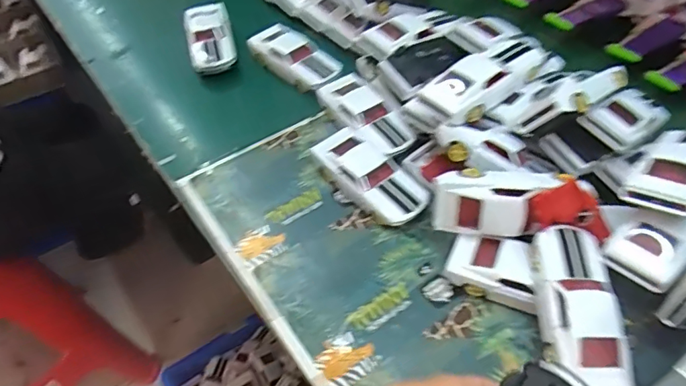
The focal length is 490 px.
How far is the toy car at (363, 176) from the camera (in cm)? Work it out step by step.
Edge pixels: (325, 139), (413, 218)
Real size ≈ 11.9 cm
Size in pixels = √((413 − 325)² + (218 − 139)²) = 118 px
Distance from the camera = focal length × real size / size in pixels = 490 × 11.9 / 118 = 49.4 cm
